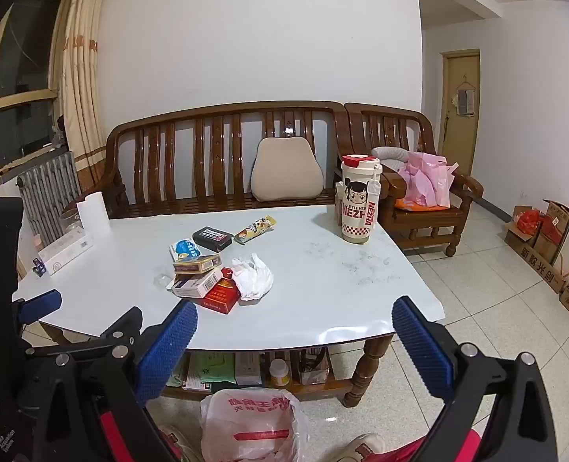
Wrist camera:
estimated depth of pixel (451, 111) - 8 feet
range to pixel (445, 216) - 4 feet
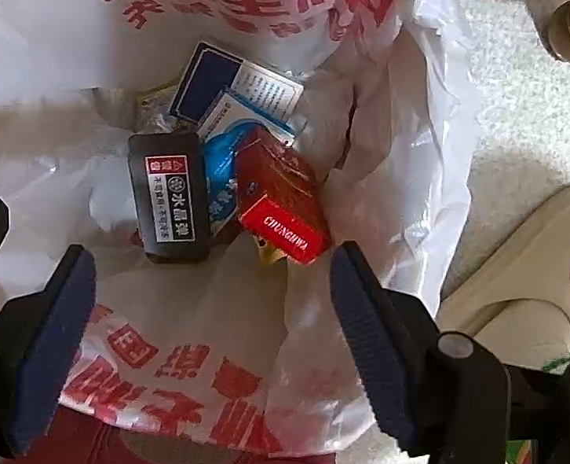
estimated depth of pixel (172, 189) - 1 foot
